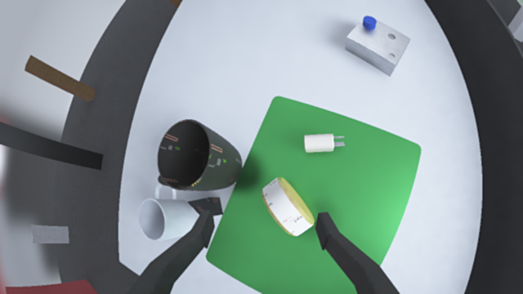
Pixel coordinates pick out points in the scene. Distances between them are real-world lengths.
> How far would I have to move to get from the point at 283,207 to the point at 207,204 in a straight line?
around 0.16 metres
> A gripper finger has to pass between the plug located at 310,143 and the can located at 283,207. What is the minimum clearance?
around 0.05 metres
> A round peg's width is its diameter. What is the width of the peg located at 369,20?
around 0.03 metres
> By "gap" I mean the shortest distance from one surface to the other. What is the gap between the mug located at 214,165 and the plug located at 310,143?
around 0.11 metres
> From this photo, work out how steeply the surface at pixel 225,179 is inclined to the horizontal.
around 87 degrees
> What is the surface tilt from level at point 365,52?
around 89 degrees
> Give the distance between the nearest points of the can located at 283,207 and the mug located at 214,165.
around 0.06 metres
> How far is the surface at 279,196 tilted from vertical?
around 69 degrees
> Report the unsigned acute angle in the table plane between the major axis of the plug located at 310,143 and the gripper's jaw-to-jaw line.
around 0 degrees
